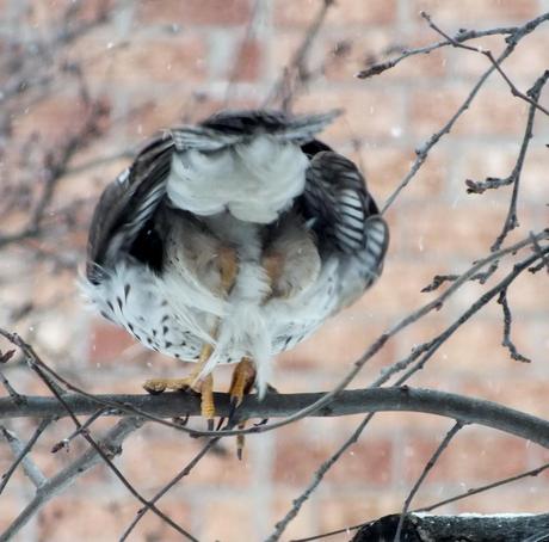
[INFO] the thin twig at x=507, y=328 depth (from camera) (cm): 108.9
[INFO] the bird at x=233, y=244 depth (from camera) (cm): 111.4
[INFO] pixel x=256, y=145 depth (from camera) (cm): 97.3
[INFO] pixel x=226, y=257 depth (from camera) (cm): 111.2
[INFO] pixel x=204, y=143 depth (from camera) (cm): 96.9
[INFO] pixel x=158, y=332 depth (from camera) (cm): 118.4
